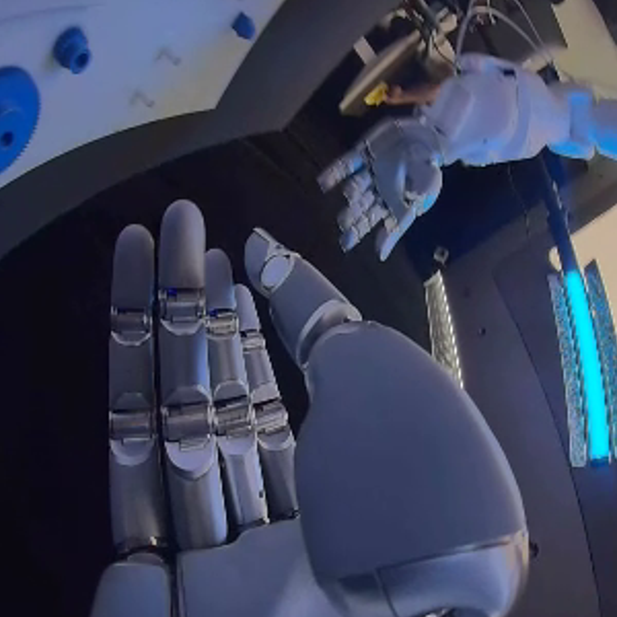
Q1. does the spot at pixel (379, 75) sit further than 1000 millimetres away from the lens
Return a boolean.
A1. True

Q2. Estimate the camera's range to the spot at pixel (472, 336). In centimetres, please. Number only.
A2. 196.2

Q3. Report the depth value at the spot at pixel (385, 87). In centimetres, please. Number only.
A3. 170.6

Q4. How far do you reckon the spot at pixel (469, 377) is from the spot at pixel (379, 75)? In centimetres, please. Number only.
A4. 169.4

